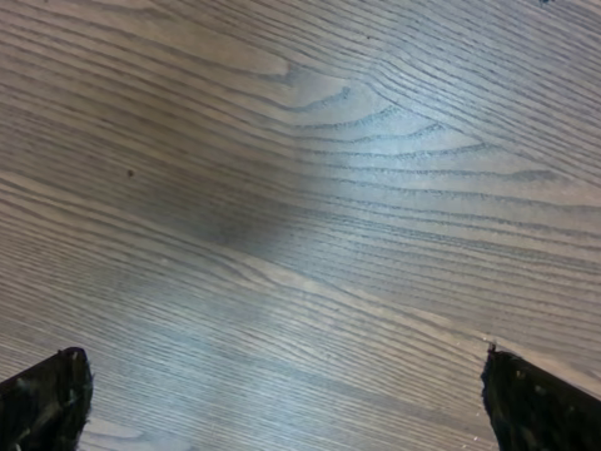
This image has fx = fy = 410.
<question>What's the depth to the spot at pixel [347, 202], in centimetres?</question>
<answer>about 26 centimetres</answer>
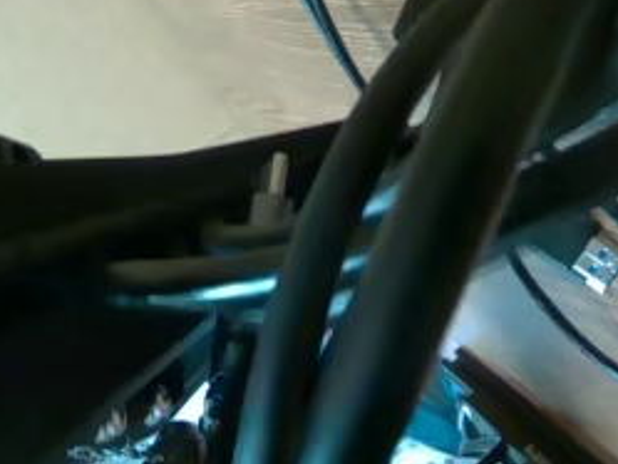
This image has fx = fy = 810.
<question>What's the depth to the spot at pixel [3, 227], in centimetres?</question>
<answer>about 12 centimetres</answer>
